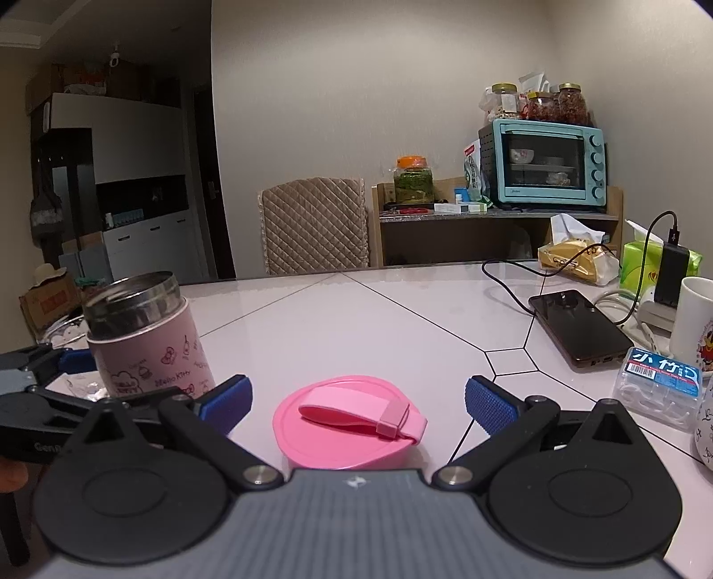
### Please report the distance between the lens and the spot at pixel (x=382, y=253). Answer in a sentence.
The depth is 103.0 cm.

### how far away is the white tiled desk at (x=357, y=321) from the camera in this shot
Answer in a sentence.
I'd estimate 41.9 cm.

### Give the pixel coordinates of the phone.
(x=579, y=330)

